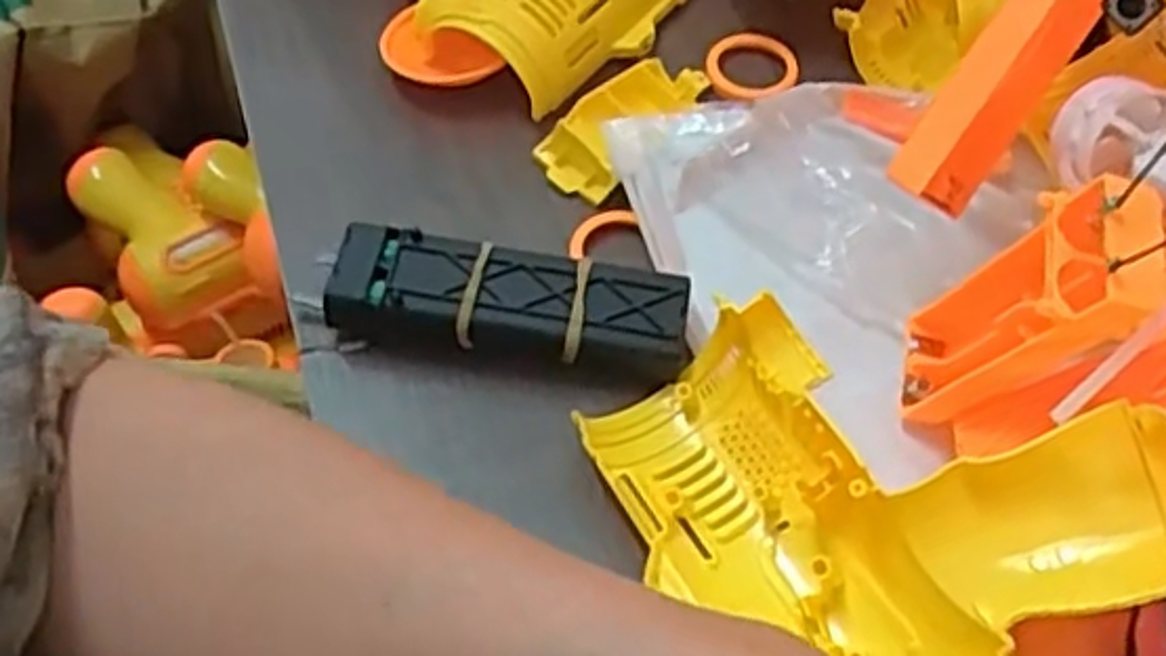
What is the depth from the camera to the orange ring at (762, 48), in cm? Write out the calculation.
Edge pixels: (704, 66), (800, 66)
Real size parallel to the image plane: about 3.7 cm
Apparent size = 800 - 704 = 96 px
Focal length: about 1200 px
Depth = focal length * real size / apparent size = 1200 * 3.7 / 96 = 46.2 cm
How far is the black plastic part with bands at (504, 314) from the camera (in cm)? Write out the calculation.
Edge pixels: (326, 280), (687, 331)
Real size parallel to the image plane: about 11.3 cm
Apparent size = sqrt((687 - 326)^2 + (331 - 280)^2) = 365 px
Depth = focal length * real size / apparent size = 1200 * 11.3 / 365 = 37.2 cm
